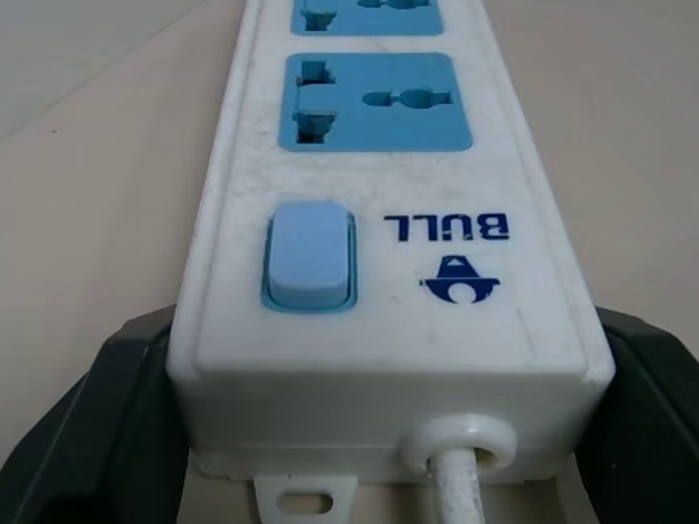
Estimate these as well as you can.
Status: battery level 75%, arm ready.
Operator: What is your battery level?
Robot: It is 75%.
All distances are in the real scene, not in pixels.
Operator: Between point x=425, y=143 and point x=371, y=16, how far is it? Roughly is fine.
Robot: 0.05m.
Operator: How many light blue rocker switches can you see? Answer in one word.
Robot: One
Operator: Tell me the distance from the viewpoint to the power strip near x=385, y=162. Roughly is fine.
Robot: 0.10m.
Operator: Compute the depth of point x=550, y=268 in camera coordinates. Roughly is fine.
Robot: 0.08m.
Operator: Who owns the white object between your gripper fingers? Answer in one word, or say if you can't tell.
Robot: Unknown
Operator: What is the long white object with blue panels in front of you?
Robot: It is a power strip.
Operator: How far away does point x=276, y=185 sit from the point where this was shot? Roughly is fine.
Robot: 0.09m.
